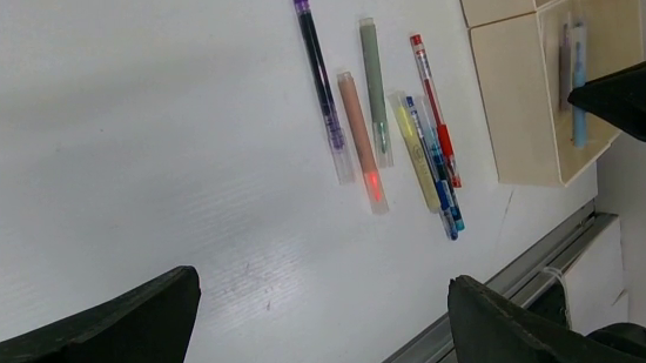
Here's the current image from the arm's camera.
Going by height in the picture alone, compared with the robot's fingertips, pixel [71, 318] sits lower.
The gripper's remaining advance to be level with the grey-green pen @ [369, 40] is 26.4 centimeters.
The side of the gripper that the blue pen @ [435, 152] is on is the right.
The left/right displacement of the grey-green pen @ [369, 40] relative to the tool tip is 2.7 centimeters to the right.
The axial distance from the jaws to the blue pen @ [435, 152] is 24.6 centimeters.
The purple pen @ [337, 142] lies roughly 22.6 centimeters from the fingertips.
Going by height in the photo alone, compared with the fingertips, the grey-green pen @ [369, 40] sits higher.
